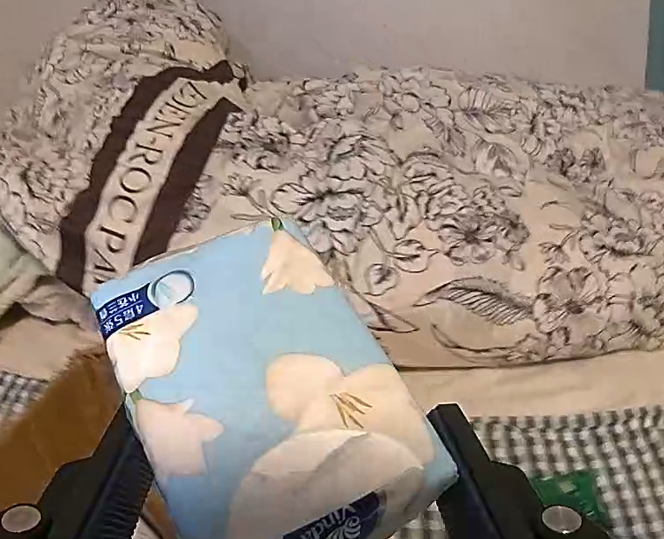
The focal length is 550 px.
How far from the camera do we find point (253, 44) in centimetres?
120.6

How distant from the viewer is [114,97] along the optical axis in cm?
62.0

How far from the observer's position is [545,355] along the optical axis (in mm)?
579

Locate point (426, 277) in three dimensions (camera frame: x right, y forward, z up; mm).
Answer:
(98, 561, -9)

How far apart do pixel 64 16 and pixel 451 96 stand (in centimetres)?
105.7

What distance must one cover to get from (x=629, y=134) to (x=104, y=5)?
907 millimetres

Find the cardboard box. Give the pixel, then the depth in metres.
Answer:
(19, 465), 0.290 metres

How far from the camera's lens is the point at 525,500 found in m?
0.08

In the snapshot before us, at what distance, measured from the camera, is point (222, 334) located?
105mm

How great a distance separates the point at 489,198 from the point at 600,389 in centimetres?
25.6

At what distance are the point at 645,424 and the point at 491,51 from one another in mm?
948

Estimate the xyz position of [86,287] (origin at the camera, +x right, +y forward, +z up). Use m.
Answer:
(-0.270, 0.560, -0.020)

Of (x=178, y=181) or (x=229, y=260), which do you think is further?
(x=178, y=181)

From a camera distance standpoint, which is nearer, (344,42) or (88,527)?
(88,527)

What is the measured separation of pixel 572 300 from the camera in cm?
57.2

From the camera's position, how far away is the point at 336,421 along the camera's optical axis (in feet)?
0.31

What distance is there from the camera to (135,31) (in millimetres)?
792

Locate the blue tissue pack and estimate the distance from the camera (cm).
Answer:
(267, 421), 9.4 cm

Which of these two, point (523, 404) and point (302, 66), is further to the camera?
point (302, 66)
